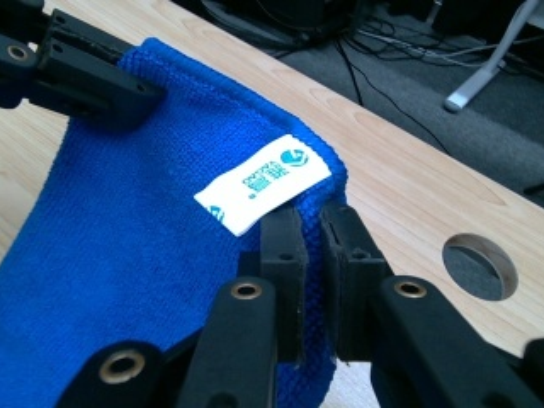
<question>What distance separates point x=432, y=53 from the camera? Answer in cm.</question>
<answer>Point x=432, y=53 sits about 169.6 cm away.</answer>
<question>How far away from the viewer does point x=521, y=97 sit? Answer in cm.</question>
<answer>156.6 cm from the camera.</answer>
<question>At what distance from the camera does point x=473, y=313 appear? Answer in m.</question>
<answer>About 0.220 m from the camera.</answer>
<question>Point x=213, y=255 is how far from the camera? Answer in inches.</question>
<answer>Estimated at 4.4 in.</answer>
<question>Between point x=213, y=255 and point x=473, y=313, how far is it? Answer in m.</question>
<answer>They're about 0.183 m apart.</answer>
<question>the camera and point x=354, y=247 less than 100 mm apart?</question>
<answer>Yes</answer>
